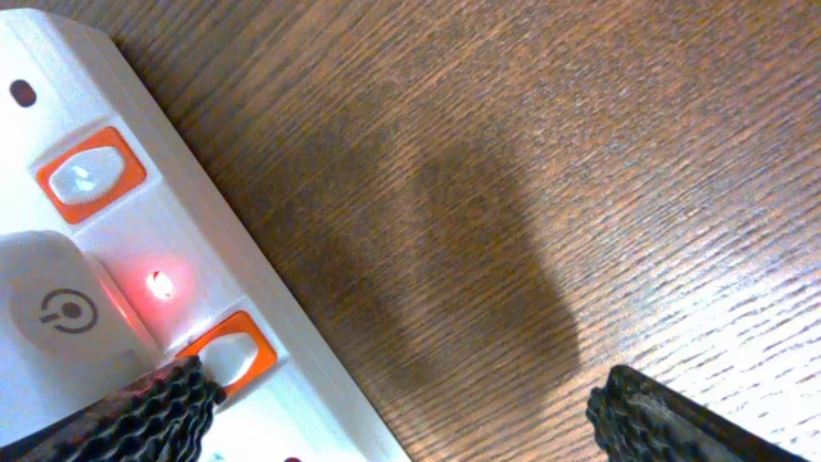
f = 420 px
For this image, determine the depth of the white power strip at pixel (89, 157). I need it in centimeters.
9.8 cm
